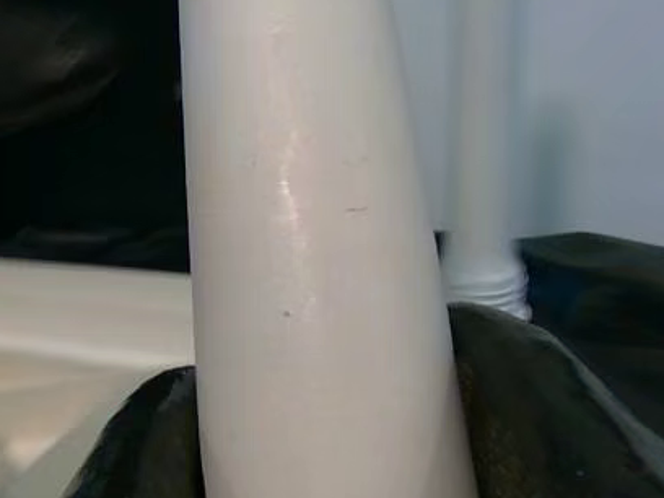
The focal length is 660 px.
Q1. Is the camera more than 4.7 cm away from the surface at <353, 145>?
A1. Yep.

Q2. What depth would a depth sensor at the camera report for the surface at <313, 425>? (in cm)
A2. 7.1 cm.

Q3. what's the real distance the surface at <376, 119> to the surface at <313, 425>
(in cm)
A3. 4.0 cm.

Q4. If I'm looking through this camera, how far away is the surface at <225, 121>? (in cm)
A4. 8.5 cm.

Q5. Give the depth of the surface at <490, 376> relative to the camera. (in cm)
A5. 7.7 cm.

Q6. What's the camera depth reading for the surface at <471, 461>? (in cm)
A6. 7.8 cm.

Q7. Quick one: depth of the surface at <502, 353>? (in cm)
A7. 7.9 cm.

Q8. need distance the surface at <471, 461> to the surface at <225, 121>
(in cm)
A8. 5.2 cm.

